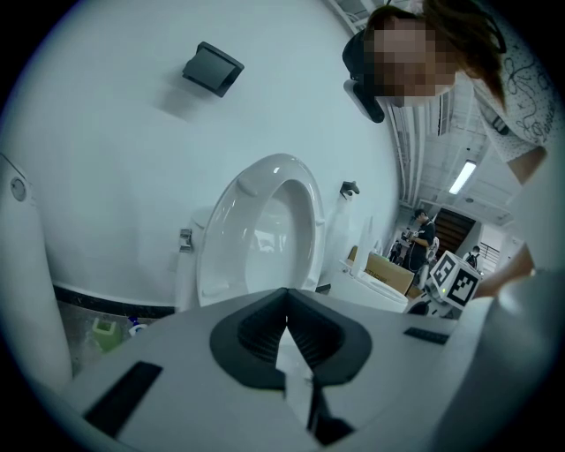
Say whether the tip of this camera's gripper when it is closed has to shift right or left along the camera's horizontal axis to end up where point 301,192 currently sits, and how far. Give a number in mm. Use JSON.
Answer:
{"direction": "right", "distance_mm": 39}

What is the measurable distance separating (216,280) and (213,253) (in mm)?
46

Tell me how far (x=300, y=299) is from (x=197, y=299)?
239 mm

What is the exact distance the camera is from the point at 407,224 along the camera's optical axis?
13.661 ft

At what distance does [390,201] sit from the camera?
7.830 feet

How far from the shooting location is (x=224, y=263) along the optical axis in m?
0.21

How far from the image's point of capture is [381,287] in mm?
897

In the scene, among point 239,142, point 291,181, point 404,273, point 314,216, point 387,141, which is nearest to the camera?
point 291,181

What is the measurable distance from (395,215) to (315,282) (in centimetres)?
448.0

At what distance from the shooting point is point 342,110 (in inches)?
28.93

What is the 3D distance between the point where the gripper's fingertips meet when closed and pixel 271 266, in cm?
24.8

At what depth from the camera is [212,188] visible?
0.45 metres

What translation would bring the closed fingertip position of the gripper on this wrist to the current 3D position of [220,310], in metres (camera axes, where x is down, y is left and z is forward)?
(-0.004, 0.045, -0.044)

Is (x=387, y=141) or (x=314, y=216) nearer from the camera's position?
(x=314, y=216)

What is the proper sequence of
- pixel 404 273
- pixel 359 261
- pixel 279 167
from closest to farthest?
pixel 279 167
pixel 359 261
pixel 404 273

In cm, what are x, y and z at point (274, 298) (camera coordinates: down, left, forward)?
(5.0, 0.6, 8.4)

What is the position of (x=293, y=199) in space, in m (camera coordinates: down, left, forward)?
(-0.070, -0.026, 0.363)

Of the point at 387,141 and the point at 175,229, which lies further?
the point at 387,141

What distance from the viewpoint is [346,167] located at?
96.0cm

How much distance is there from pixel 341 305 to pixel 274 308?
0.142 ft

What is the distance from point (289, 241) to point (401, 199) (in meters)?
4.79

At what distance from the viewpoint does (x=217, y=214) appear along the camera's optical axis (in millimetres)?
206

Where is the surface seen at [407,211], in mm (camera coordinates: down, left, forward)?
(-533, -4716, 4000)

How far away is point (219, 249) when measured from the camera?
0.655ft

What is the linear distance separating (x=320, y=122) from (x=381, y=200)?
187.8 centimetres

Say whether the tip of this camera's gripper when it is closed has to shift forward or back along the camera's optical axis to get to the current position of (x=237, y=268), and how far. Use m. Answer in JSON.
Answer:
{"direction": "forward", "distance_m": 0.111}
